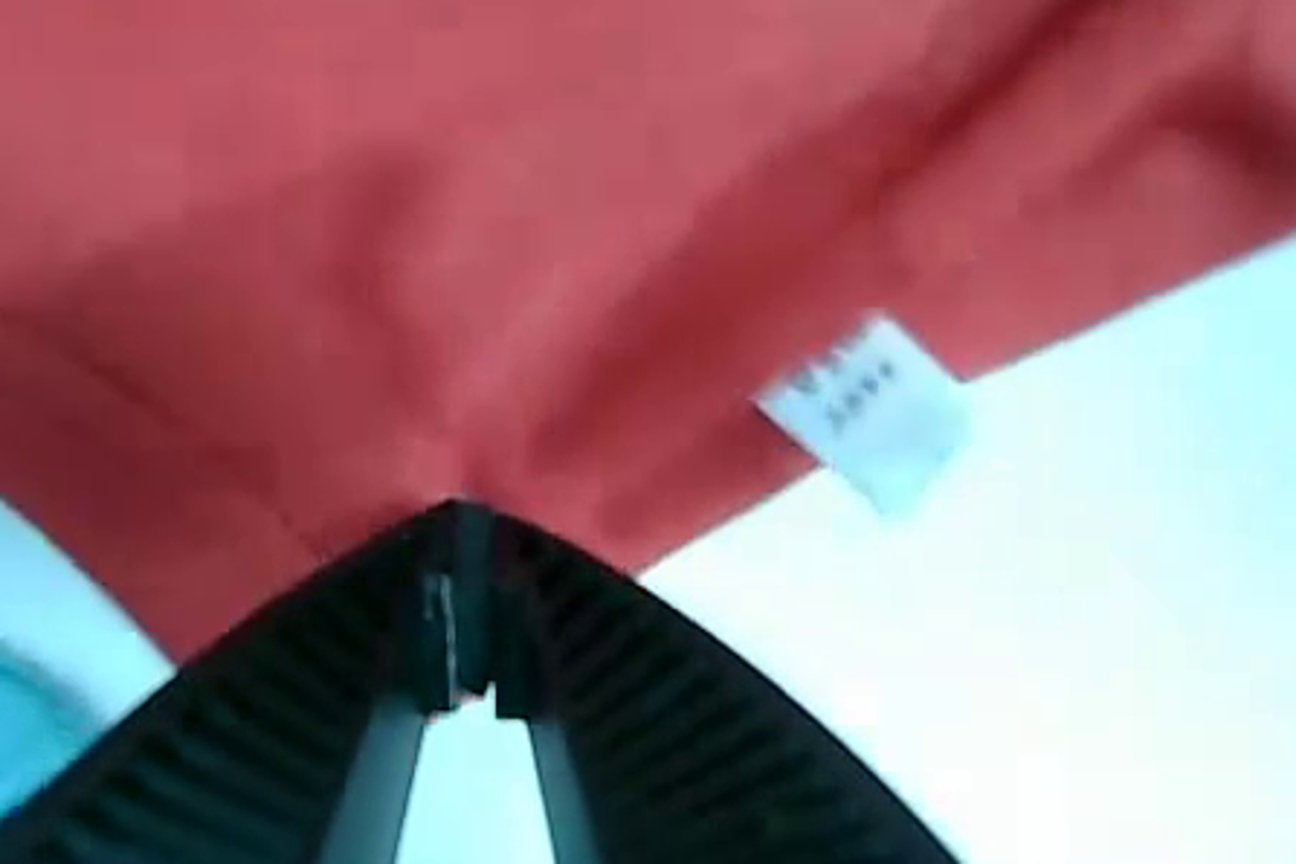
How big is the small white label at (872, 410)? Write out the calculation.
True span ≈ 1.6 cm
Endpoints: (825, 465), (924, 351)
Apparent span = √((924 − 825)² + (465 − 351)²) = 151 px
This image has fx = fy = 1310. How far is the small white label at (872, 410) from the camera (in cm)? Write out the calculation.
Depth = focal length × true span ÷ apparent span = 1310 × 1.6 ÷ 151 = 13.9 cm
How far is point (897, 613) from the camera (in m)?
0.150
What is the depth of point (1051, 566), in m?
0.148
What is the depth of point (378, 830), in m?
0.102
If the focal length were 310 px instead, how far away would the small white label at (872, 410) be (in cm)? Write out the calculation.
Depth = focal length × true span ÷ apparent span = 310 × 1.6 ÷ 151 = 3.3 cm
